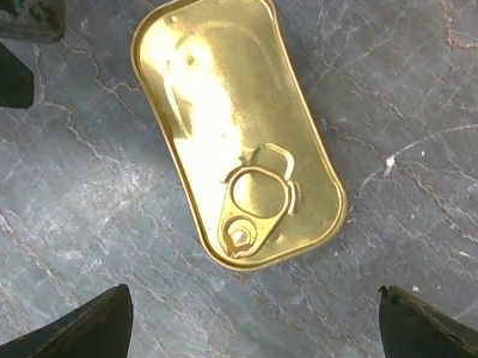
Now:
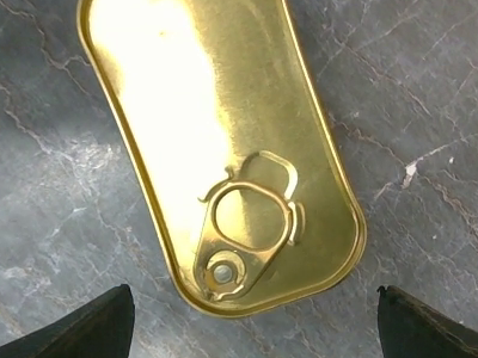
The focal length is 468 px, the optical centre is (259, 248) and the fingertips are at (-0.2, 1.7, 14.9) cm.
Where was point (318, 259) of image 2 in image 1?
[312, 224]
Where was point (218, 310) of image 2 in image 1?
[237, 265]
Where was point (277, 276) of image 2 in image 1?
[282, 237]
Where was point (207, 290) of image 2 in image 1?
[228, 249]
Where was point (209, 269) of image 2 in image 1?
[229, 233]
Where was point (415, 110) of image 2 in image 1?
[391, 114]
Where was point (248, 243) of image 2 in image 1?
[258, 212]
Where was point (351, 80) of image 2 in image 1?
[339, 93]
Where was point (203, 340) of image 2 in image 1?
[225, 307]
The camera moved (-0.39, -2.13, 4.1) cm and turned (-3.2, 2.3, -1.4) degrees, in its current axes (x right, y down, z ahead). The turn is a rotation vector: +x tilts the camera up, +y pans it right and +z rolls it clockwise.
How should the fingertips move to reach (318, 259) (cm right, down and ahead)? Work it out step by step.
Same point in image 1: (312, 224)
Lens distortion: small
With the camera's turn undone = (312, 224) rotated by (3.2, -2.3, 1.4) degrees = (294, 199)
Shift in y = 199 - 259 = -60 px
Pixels from centre = 199 - 248 = -49 px
Depth = (focal length * move down - pixels from centre * move ahead) / shift = (468 * (-2.13) - (-49) * 4.1) / (-60) = (-996.84 - (-200.9)) / (-60) = -795.94 / (-60) = 13.3 cm
Right of the camera = (x - centre x) * depth / focal length = (318 - 259) * 13.3 / 468 = 1.7 cm
Down from the camera = (y - centre y) * depth / focal length = (259 - 248) * 13.3 / 468 = 0.3 cm
From the fingertips = (right, down, depth) - fingertips = (1.7, 0.3, 13.3) - (-0.2, 1.7, 14.9) = (1.9, -1.4, -1.6) cm
Between the fingers? no
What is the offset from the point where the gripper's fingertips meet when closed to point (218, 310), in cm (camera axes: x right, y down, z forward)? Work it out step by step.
Same point in image 1: (237, 265)
Lens distortion: small
With the camera's turn undone = (237, 265) rotated by (3.2, -2.3, 1.4) degrees = (218, 238)
Shift in y = 238 - 310 = -72 px
Pixels from centre = 238 - 248 = -10 px
Depth = (focal length * move down - pixels from centre * move ahead) / shift = (468 * (-2.13) - (-10) * 4.1) / (-72) = (-996.84 - (-41)) / (-72) = -955.84 / (-72) = 13.3 cm
Right of the camera = (x - centre x) * depth / focal length = (218 - 259) * 13.3 / 468 = -1.2 cm
Down from the camera = (y - centre y) * depth / focal length = (310 - 248) * 13.3 / 468 = 1.8 cm
From the fingertips = (right, down, depth) - fingertips = (-1.2, 1.8, 13.3) - (-0.2, 1.7, 14.9) = (-1.0, 0.1, -1.6) cm
Between the fingers? maybe
